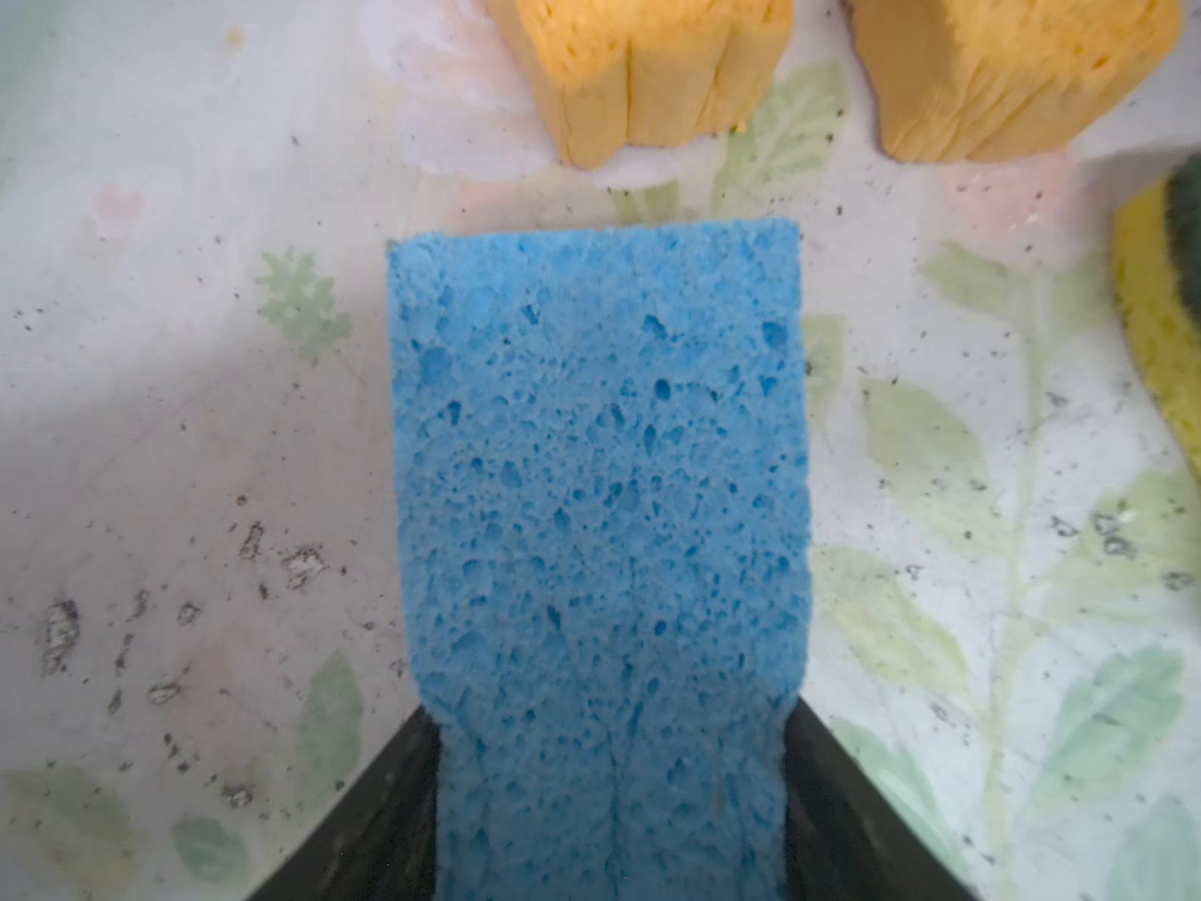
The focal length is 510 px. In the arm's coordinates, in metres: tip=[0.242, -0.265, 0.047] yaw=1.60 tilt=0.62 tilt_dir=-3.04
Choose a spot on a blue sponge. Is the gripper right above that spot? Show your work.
Blue sponge: pixel (597, 468)
Where the gripper would land: (610, 727)
Offset right in the image ≈ -0.002 m
Offset up in the image ≈ 0.043 m
Image right, in the arm's axes = (cos(yaw), sin(yaw)) = (cos(1.60), sin(1.60)) = (-0.029, 1.000)
Image up, in the arm's axes = (-sin(yaw), cos(yaw)) = (-1.000, -0.029)
Move = offset right × image right + offset up × image up = -0.002 × (-0.029, 1.000) + 0.043 × (-1.000, -0.029) = (-0.043, -0.003) m
Target = tip + move = (0.242, -0.265) + (-0.043, -0.003) = (0.199, -0.268) m
Distance to move = √((-0.043)² + (-0.003)²) = 0.043 m
Lined up (within 0.02 m)? 0.043 ≥ 0.02, so no
